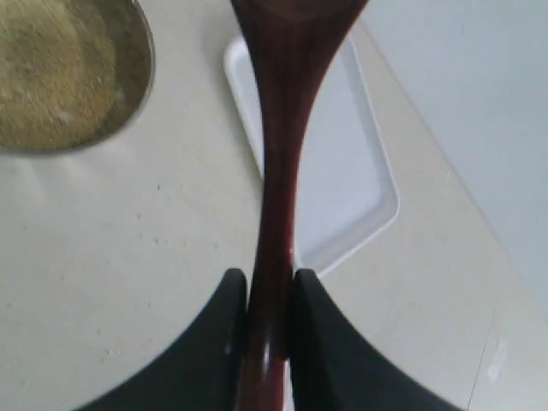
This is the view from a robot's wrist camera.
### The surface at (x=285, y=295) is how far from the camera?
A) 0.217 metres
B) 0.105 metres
B)

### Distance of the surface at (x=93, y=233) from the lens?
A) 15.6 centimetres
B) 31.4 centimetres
B)

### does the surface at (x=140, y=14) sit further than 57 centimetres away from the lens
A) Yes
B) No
B)

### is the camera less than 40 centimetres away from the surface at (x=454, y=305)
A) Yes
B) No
B)

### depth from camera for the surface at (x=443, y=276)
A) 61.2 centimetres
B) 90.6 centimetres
A)

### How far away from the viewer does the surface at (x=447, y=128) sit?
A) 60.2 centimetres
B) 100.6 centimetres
A)

